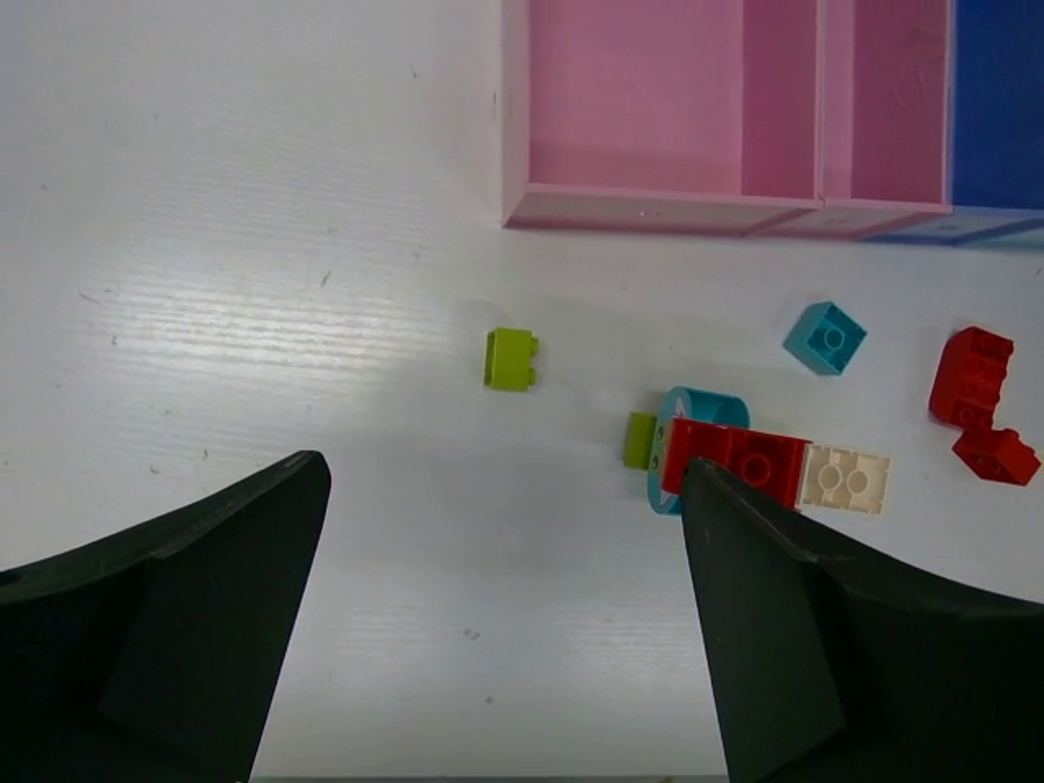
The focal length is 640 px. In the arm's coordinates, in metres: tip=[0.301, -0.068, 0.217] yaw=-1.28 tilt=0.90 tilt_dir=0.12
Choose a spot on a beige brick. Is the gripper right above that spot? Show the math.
Beige brick: pixel (847, 478)
Spot straight below the gripper: (434, 429)
Error right in the image ≈ 0.197 m
Error up in the image ≈ -0.021 m
Image right, in the arm's axes = (cos(yaw), sin(yaw)) = (cos(-1.28), sin(-1.28)) = (0.287, -0.958)
Image up, in the arm's axes = (-sin(yaw), cos(yaw)) = (0.958, 0.287)
Move = error right × image right + error up × image up = 0.197 × (0.287, -0.958) + (-0.021) × (0.958, 0.287) = (0.036, -0.195) m
Goal = tip + move = (0.301, -0.068) + (0.036, -0.195) = (0.337, -0.263) m
Length of the move = √(0.036² + (-0.195)²) = 0.198 m
Lined up (within 0.02 m)? 0.198 ≥ 0.02, so no
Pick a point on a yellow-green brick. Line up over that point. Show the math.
Yellow-green brick: pixel (509, 358)
Spot straight below the gripper: (434, 429)
Error right in the image ≈ 0.036 m
Error up in the image ≈ 0.038 m
Image right, in the arm's axes = (cos(yaw), sin(yaw)) = (cos(-1.28), sin(-1.28)) = (0.287, -0.958)
Image up, in the arm's axes = (-sin(yaw), cos(yaw)) = (0.958, 0.287)
Move = error right × image right + error up × image up = 0.036 × (0.287, -0.958) + 0.038 × (0.958, 0.287) = (0.047, -0.024) m
Goal = tip + move = (0.301, -0.068) + (0.047, -0.024) = (0.348, -0.092) m
Length of the move = √(0.047² + (-0.024)²) = 0.053 m
Already lined up (within 0.02 m)? 0.053 ≥ 0.02, so no
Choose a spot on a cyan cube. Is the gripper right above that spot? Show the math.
Cyan cube: pixel (824, 338)
Spot straight below the gripper: (434, 429)
Error right in the image ≈ 0.225 m
Error up in the image ≈ 0.053 m
Image right, in the arm's axes = (cos(yaw), sin(yaw)) = (cos(-1.28), sin(-1.28)) = (0.287, -0.958)
Image up, in the arm's axes = (-sin(yaw), cos(yaw)) = (0.958, 0.287)
Move = error right × image right + error up × image up = 0.225 × (0.287, -0.958) + 0.053 × (0.958, 0.287) = (0.115, -0.200) m
Goal = tip + move = (0.301, -0.068) + (0.115, -0.200) = (0.416, -0.268) m
Length of the move = √(0.115² + (-0.200)²) = 0.231 m
Lined up (within 0.02 m)? 0.231 ≥ 0.02, so no
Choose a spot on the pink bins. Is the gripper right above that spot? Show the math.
Pink bins: pixel (637, 98)
Spot straight below the gripper: (434, 429)
Error right in the image ≈ 0.113 m
Error up in the image ≈ 0.190 m
Image right, in the arm's axes = (cos(yaw), sin(yaw)) = (cos(-1.28), sin(-1.28)) = (0.287, -0.958)
Image up, in the arm's axes = (-sin(yaw), cos(yaw)) = (0.958, 0.287)
Move = error right × image right + error up × image up = 0.113 × (0.287, -0.958) + 0.190 × (0.958, 0.287) = (0.214, -0.054) m
Goal = tip + move = (0.301, -0.068) + (0.214, -0.054) = (0.515, -0.122) m
Length of the move = √(0.214² + (-0.054)²) = 0.221 m
Lined up (within 0.02 m)? 0.221 ≥ 0.02, so no
